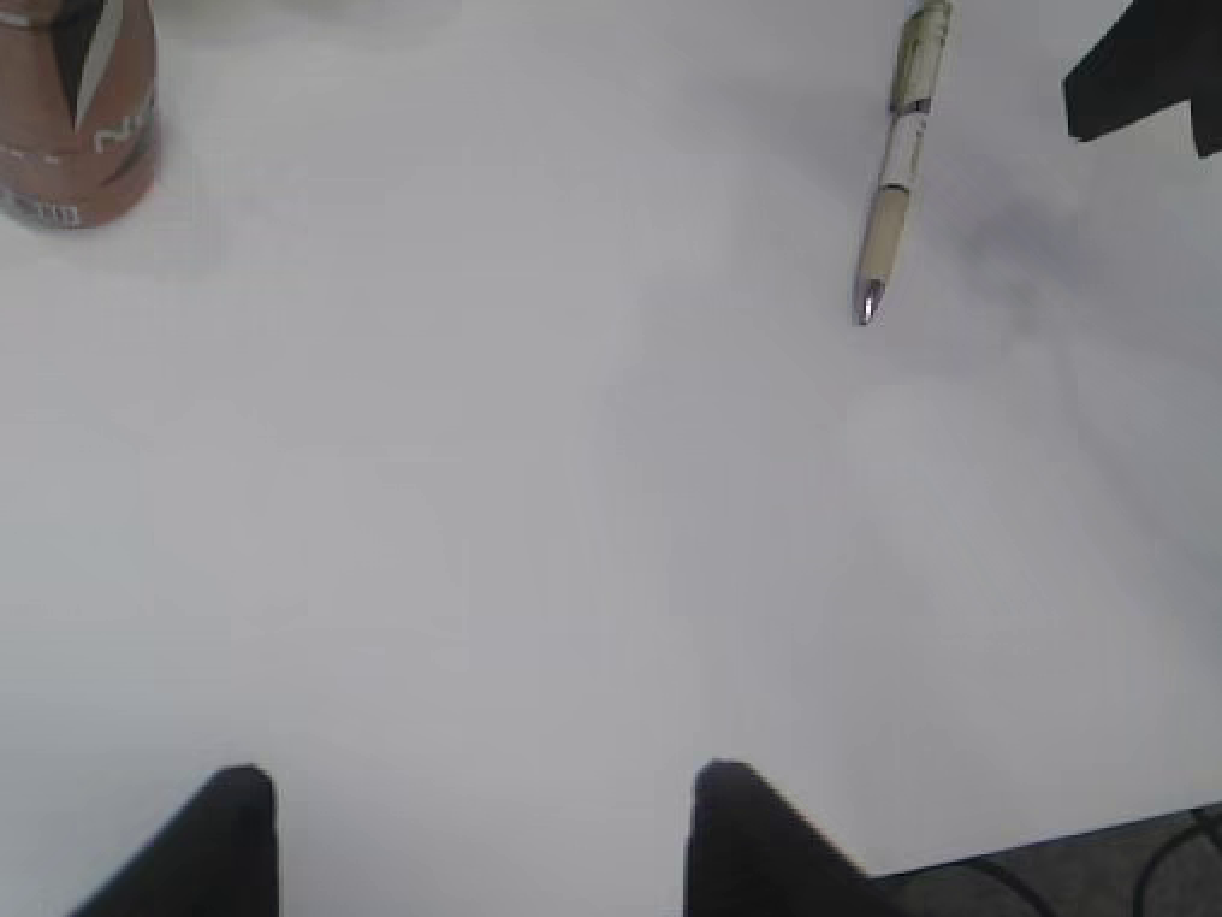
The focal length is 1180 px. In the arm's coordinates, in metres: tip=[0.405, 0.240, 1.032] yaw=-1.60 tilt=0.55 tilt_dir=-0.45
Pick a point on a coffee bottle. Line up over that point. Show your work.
Coffee bottle: at (54, 78)
Going straight down, the gripper lands at: (275, 742)
Offset right in the picture ≈ -0.066 m
Offset up in the picture ≈ 0.167 m
Picture right, in the arm's axes = (cos(yaw), sin(yaw)) = (cos(-1.60), sin(-1.60)) = (-0.029, -1.000)
Picture up, in the arm's axes = (-sin(yaw), cos(yaw)) = (1.000, -0.029)
Move = offset right × picture right + offset up × picture up = -0.066 × (-0.029, -1.000) + 0.167 × (1.000, -0.029) = (0.169, 0.061) m
New position = tip + move = (0.405, 0.240) + (0.169, 0.061) = (0.574, 0.301) m
Length of the move = √(0.169² + 0.061²) = 0.180 m
Lined up before moving (within 0.02 m)? 0.180 ≥ 0.02, so no
